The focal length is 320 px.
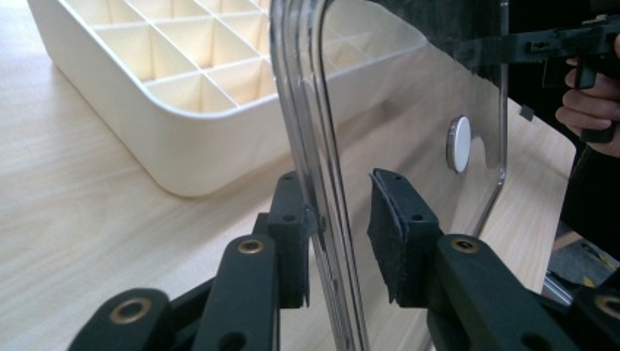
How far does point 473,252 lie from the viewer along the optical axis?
2.68 inches

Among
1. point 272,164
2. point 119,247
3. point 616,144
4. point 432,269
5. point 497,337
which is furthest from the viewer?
point 616,144

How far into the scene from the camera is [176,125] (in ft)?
0.49

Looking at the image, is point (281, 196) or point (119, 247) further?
point (119, 247)

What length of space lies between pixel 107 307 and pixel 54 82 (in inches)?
9.88

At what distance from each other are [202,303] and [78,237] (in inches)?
5.73

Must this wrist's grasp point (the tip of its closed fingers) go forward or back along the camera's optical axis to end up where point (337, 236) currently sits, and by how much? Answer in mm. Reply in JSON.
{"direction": "back", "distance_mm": 26}

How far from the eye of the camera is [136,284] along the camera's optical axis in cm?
16.5

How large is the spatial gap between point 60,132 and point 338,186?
0.696 ft

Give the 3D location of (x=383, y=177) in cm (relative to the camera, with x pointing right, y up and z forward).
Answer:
(2.4, -0.1, 10.2)

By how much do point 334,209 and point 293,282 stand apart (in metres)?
0.02

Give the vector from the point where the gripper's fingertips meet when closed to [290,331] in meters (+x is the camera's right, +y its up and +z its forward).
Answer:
(-0.021, -0.079, 0.062)

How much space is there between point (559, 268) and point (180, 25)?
1756 mm

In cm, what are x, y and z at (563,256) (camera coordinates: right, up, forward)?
(117.4, -37.5, 145.8)

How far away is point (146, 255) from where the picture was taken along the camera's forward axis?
17.6 cm

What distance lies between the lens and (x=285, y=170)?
0.25 meters

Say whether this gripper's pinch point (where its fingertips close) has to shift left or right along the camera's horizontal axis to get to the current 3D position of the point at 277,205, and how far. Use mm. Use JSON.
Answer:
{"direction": "left", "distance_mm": 18}

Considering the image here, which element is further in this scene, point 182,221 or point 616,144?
point 616,144

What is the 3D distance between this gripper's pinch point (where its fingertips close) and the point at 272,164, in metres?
0.14

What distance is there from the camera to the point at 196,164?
178mm

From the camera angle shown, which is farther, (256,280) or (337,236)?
(337,236)

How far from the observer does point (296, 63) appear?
74 millimetres

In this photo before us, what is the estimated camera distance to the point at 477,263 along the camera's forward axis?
64 millimetres

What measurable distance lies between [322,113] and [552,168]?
459mm

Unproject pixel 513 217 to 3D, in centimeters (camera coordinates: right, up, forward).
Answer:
(20.3, -4.1, 31.4)

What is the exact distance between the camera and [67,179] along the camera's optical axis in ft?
0.61

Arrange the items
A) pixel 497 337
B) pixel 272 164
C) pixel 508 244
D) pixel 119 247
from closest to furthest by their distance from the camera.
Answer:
pixel 497 337 < pixel 119 247 < pixel 272 164 < pixel 508 244
